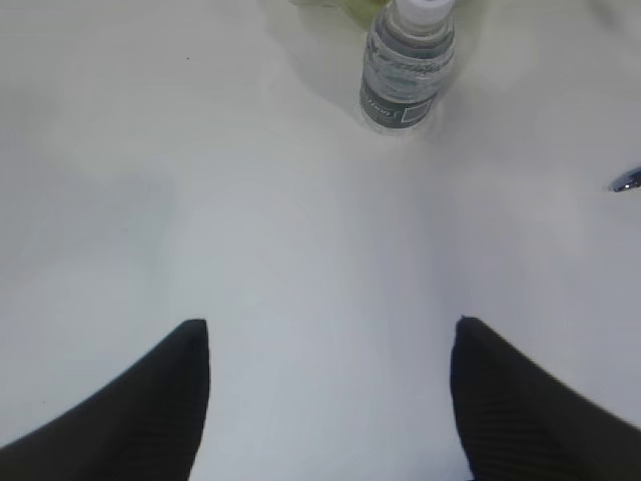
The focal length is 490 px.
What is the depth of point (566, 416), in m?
0.077
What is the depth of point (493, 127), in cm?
42.7
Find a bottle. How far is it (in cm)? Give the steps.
Location: (408, 62)
Endpoints: (363, 59), (452, 69)
Apparent size = sqrt((452 - 363)^2 + (69 - 59)^2) = 90 px
True size ≈ 5.9 cm
Distance from the camera = focal length * true size / apparent size = 490 * 5.9 / 90 = 32.1 cm
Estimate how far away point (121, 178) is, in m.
0.436
